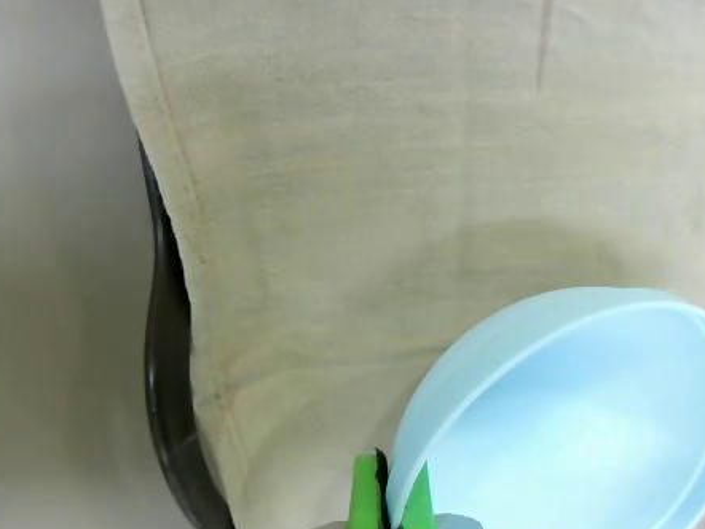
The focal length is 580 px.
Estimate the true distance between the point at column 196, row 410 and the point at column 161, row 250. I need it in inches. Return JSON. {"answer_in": 2.1}
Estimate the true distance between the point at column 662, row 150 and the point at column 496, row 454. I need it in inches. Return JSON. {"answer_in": 4.5}
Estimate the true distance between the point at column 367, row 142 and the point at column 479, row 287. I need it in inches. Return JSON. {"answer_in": 2.3}
